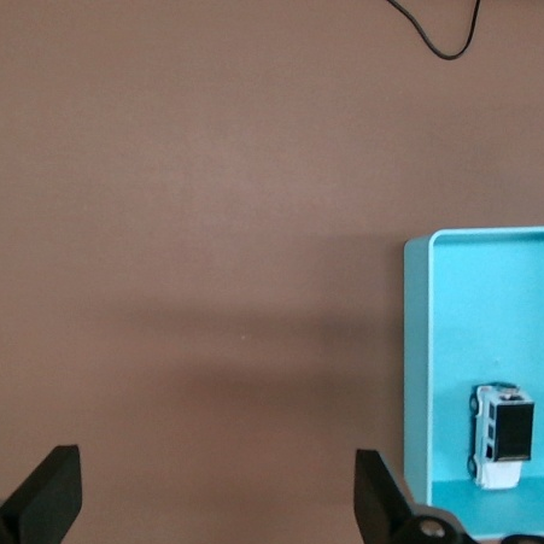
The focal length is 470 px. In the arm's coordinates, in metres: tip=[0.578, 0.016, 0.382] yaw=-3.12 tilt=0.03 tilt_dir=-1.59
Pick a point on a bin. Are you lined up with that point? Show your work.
Bin: at (415, 362)
Spot straight below the gripper: (240, 314)
Error right in the picture ≈ 0.189 m
Error up in the picture ≈ -0.047 m
Picture right, in the arm's axes = (cos(yaw), sin(yaw)) = (cos(-3.12), sin(-3.12)) = (-1.000, -0.022)
Picture up, in the arm's axes = (-sin(yaw), cos(yaw)) = (0.022, -1.000)
Move = error right × picture right + error up × picture up = 0.189 × (-1.000, -0.022) + (-0.047) × (0.022, -1.000) = (-0.190, 0.043) m
Target = tip + move = (0.578, 0.016) + (-0.190, 0.043) = (0.388, 0.059) m
Length of the move = √((-0.190)² + 0.043²) = 0.195 m
Lined up (within 0.02 m)? 0.195 ≥ 0.02, so no
